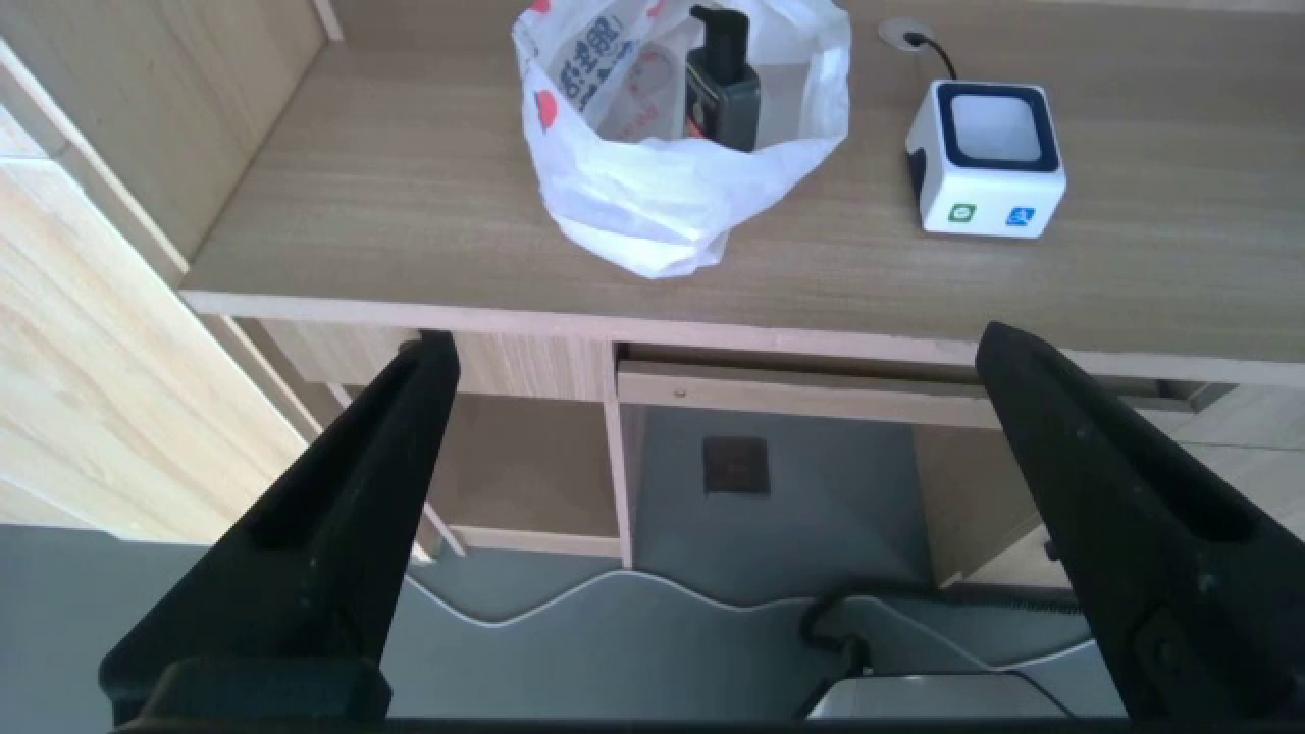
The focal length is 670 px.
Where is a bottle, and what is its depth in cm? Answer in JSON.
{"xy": [722, 100], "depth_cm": 47.4}
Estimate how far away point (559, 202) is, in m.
0.490
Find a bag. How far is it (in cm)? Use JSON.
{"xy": [649, 190], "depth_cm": 45.7}
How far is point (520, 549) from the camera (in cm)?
111.0
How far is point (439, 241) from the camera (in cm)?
51.7
